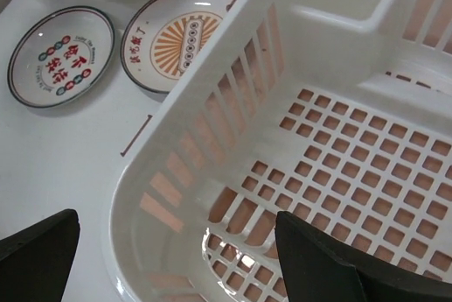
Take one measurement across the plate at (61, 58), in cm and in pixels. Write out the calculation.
True size ≈ 19.8 cm
Opposite edges: (18, 101), (105, 14)
Size in pixels = √((105 - 18)² + (101 - 14)²) = 123 px
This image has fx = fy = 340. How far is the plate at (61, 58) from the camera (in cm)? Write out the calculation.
Depth = focal length · true size / size in pixels = 340 · 19.8 / 123 = 54.7 cm
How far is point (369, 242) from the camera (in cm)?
34.2
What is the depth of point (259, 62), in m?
0.356
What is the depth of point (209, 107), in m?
0.320
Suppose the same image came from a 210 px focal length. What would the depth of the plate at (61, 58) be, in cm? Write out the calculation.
Depth = focal length · true size / size in pixels = 210 · 19.8 / 123 = 33.8 cm
